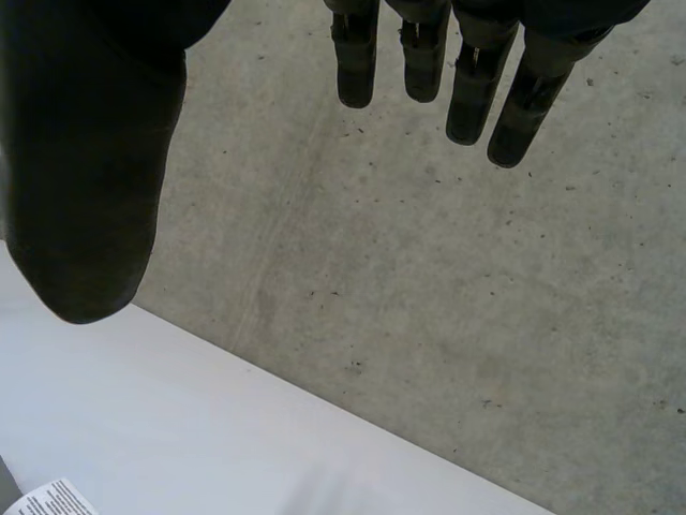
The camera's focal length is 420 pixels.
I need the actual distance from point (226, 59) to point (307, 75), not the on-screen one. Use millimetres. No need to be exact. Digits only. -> 152
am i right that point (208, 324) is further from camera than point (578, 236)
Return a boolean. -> True
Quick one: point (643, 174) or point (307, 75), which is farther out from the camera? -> point (307, 75)
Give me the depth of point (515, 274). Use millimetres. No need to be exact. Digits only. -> 620
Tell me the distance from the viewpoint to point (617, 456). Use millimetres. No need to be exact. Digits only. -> 591
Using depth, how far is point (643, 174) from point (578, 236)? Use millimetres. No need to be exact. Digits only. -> 118
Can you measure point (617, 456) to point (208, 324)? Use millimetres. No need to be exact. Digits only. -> 659
